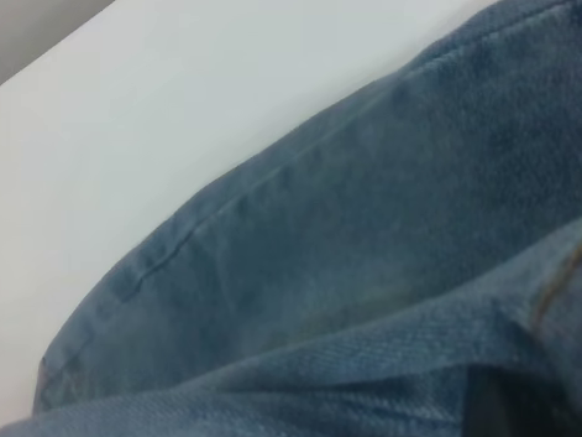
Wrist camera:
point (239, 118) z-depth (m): 0.302
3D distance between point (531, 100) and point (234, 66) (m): 0.136
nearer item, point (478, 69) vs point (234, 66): point (478, 69)
